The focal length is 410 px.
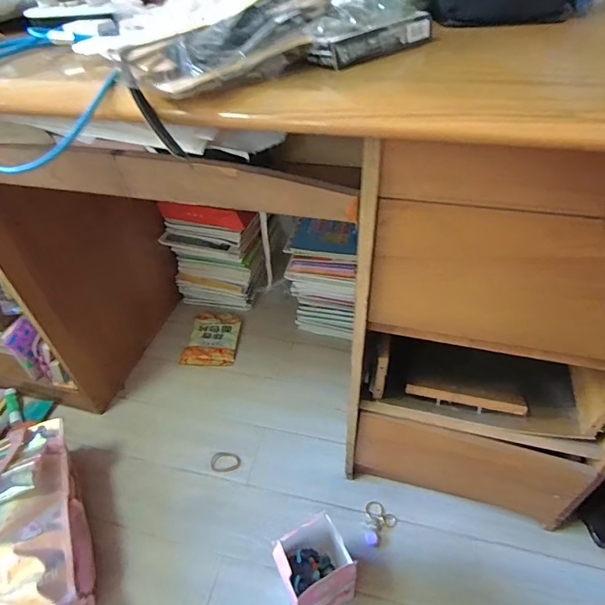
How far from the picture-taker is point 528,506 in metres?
0.747

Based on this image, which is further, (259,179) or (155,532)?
(155,532)

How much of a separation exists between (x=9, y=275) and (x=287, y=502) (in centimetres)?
66.3

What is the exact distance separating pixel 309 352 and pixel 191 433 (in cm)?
34.5

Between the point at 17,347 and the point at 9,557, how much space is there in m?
0.410

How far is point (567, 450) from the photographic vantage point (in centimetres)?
63.9

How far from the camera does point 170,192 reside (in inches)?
18.89

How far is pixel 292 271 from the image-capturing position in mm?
1017

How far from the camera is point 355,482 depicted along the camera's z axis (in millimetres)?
861

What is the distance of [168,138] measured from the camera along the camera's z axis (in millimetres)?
348

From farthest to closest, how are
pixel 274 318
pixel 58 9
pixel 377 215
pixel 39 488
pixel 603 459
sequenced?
pixel 274 318 → pixel 39 488 → pixel 603 459 → pixel 58 9 → pixel 377 215

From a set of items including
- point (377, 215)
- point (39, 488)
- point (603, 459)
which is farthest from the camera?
point (39, 488)

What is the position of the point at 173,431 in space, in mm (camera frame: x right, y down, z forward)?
(-297, 295, 962)

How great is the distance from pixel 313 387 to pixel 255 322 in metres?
0.280

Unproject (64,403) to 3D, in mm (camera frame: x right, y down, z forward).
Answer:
(-585, 246, 1023)

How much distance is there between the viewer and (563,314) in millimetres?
455

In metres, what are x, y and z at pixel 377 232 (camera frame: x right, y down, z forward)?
(0.081, -0.076, 0.446)

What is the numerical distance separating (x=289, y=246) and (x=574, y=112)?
75.8 centimetres

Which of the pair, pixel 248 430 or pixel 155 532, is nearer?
pixel 155 532

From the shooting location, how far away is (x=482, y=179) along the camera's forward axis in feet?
1.238

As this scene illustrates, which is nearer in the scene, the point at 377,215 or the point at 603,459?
the point at 377,215

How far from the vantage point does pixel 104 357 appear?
99.3 cm

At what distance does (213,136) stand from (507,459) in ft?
2.196
